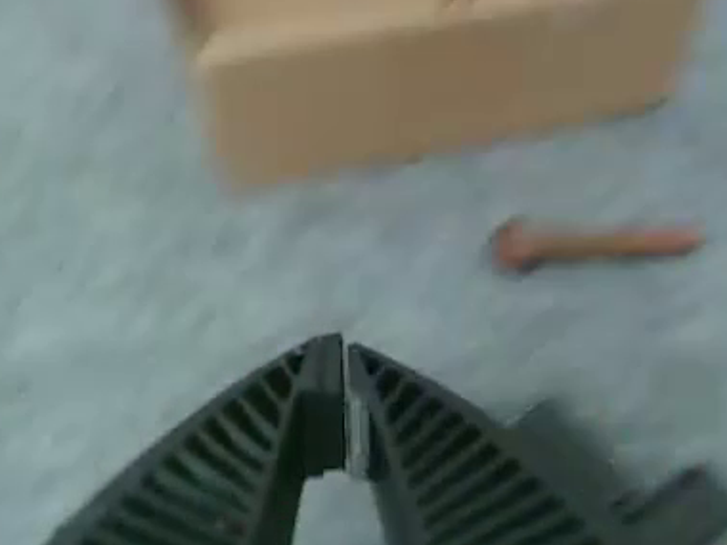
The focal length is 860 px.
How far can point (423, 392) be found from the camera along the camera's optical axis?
0.113 m

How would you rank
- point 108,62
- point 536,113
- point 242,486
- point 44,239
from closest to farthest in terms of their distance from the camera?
1. point 242,486
2. point 44,239
3. point 536,113
4. point 108,62

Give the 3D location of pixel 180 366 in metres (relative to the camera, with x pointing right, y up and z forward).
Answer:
(-0.057, -0.029, 0.277)

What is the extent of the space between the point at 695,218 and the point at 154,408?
0.202m

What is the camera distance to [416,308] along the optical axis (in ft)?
0.955

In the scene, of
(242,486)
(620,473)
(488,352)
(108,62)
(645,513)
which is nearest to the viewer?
(242,486)

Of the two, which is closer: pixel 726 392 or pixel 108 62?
pixel 726 392

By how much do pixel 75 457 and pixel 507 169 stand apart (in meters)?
0.184

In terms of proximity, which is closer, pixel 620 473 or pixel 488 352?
pixel 620 473

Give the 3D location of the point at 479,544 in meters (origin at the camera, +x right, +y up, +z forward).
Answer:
(0.011, -0.026, 0.085)

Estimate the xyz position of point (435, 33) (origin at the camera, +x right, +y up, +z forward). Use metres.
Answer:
(0.025, 0.082, 0.291)

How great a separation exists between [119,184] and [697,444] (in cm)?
22.1

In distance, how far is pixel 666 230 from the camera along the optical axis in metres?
0.302

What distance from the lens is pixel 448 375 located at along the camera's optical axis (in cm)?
27.4

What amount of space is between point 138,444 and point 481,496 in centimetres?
18.7

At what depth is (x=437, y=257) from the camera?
306mm

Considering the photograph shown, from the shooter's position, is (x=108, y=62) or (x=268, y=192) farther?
(x=108, y=62)

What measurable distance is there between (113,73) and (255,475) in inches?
12.19

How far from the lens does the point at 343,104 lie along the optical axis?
306mm

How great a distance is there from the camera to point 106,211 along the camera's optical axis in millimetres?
320

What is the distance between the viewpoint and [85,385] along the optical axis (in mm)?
273

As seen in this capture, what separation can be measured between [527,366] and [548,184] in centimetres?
8.5

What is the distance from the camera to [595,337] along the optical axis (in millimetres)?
283
